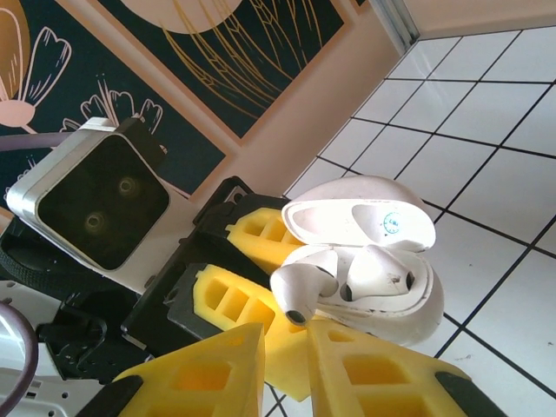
Prompt: Depth-wise, which is further back, point (123, 99) or point (384, 42)?
Response: point (384, 42)

Prompt: How far back from the lens is point (27, 331) (centimetres)? A rough figure will do.
Response: 23

Prompt: What's the as-the-crow-flies distance from point (384, 42) to point (462, 292) (centimetres)? A rough figure will do.
Response: 59

Prompt: How far into the scene is point (288, 403), counting from the camera (centimetres)? A rough figure will do.
Response: 39

